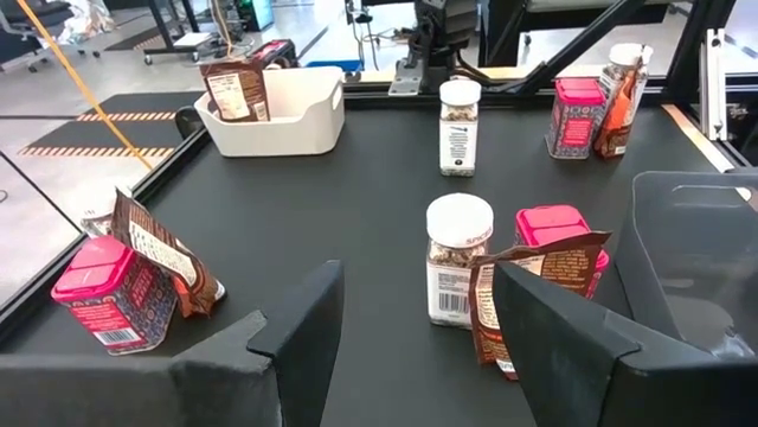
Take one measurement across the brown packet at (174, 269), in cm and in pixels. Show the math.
Actual span ≈ 11.7 cm
Opposite edges: (115, 205), (211, 310)
Span in the image = sqrt((211 - 115)^2 + (310 - 205)^2) = 142 px
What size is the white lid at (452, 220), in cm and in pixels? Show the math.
Actual span ≈ 4.4 cm
Opposite edges: (426, 220), (493, 220)
Span in the image = 493 - 426 = 67 px
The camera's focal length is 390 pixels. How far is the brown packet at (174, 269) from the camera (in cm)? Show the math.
Depth = focal length * actual span / span in the image = 390 * 11.7 / 142 = 32.1 cm
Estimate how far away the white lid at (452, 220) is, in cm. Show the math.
Depth = focal length * actual span / span in the image = 390 * 4.4 / 67 = 25.6 cm
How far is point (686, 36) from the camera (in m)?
0.530
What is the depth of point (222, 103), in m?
0.553
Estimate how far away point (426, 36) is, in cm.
57.2
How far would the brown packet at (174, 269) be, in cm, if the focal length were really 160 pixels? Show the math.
Depth = focal length * actual span / span in the image = 160 * 11.7 / 142 = 13.2 cm
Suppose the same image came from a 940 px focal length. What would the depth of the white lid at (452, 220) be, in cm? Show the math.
Depth = focal length * actual span / span in the image = 940 * 4.4 / 67 = 61.7 cm
